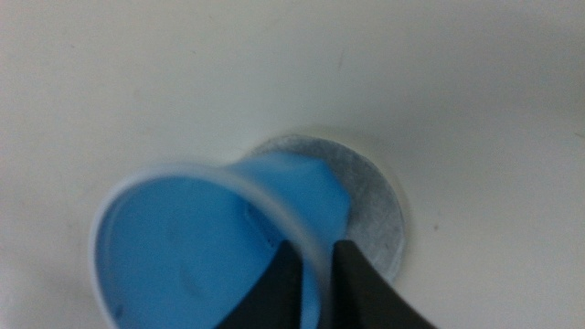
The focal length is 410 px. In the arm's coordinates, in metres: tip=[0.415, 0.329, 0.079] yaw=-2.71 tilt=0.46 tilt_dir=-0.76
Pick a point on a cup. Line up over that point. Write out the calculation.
Cup: at (210, 238)
Spot straight below the gripper: (321, 264)
Error right in the image ≈ -0.049 m
Error up in the image ≈ 0.006 m
Image right, in the arm's axes = (cos(yaw), sin(yaw)) = (cos(-2.71), sin(-2.71)) = (-0.908, -0.418)
Image up, in the arm's axes = (-sin(yaw), cos(yaw)) = (0.418, -0.908)
Move = error right × image right + error up × image up = -0.049 × (-0.908, -0.418) + 0.006 × (0.418, -0.908) = (0.047, 0.015) m
Target = tip + move = (0.415, 0.329) + (0.047, 0.015) = (0.462, 0.344) m
Distance to move = √(0.047² + 0.015²) = 0.049 m
Lined up before moving (within 0.02 m)? 0.049 ≥ 0.02, so no
